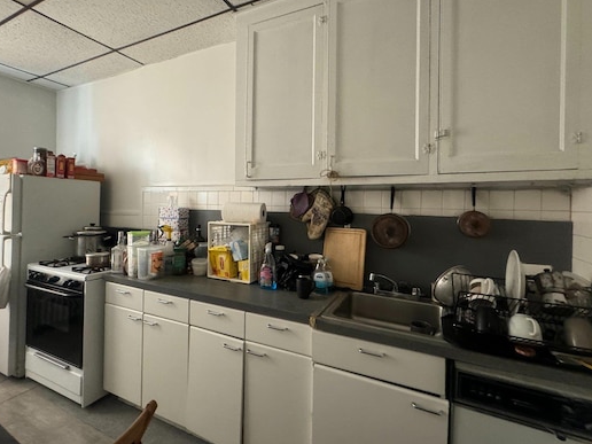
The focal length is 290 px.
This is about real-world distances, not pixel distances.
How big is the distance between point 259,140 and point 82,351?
176cm

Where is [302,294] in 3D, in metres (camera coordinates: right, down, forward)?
(0.02, 0.37, 1.51)

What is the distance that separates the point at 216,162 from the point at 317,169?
972 millimetres

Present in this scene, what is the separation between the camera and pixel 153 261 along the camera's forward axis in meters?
1.80

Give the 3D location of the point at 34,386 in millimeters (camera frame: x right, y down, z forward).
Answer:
(-1946, 1211, 2064)

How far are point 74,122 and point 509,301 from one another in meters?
3.78

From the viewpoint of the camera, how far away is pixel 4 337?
2073 millimetres

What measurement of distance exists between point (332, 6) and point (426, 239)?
1.34m

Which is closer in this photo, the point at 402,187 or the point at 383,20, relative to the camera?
the point at 383,20

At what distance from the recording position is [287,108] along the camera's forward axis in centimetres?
159

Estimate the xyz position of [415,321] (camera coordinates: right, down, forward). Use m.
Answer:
(0.57, 0.48, 1.45)

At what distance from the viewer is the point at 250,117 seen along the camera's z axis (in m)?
1.67

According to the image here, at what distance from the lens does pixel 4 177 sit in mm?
1971

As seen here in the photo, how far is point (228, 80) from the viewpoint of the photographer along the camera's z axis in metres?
2.06

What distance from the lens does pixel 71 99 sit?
279 cm

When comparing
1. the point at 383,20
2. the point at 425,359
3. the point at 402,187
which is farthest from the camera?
the point at 402,187

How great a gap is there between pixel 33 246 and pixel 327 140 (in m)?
2.36

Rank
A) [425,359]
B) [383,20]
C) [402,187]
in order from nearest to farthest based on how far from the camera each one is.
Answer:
[425,359]
[383,20]
[402,187]

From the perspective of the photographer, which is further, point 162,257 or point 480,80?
point 162,257

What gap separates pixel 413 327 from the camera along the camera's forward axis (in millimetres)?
1276

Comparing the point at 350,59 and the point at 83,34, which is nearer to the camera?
the point at 350,59

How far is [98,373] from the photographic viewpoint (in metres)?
1.89

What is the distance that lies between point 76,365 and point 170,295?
897 millimetres
